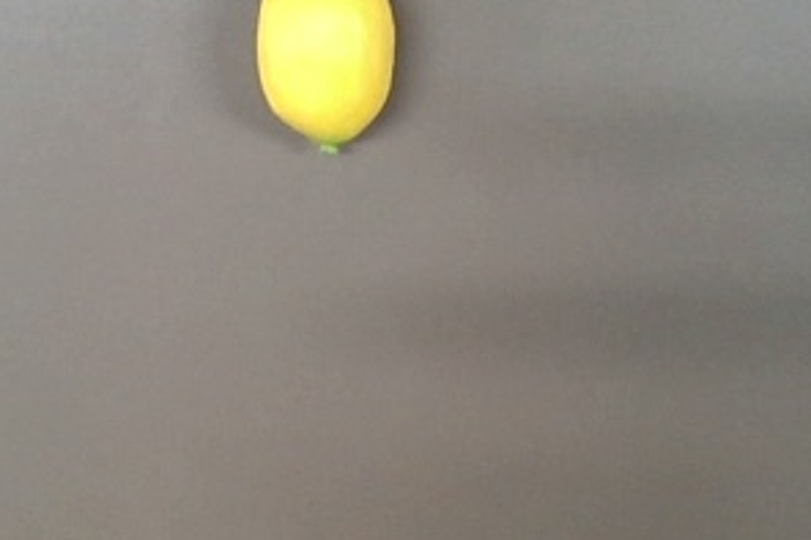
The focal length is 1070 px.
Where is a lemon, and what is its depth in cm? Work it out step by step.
Location: (324, 26)
Edge pixels: (258, 49), (393, 49)
Span in the image = 393 - 258 = 135 px
Physical span ≈ 5.9 cm
Distance from the camera = focal length × physical span / span in the image = 1070 × 5.9 / 135 = 46.8 cm
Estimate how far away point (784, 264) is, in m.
0.541
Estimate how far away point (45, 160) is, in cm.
52.8
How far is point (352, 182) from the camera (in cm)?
53.1
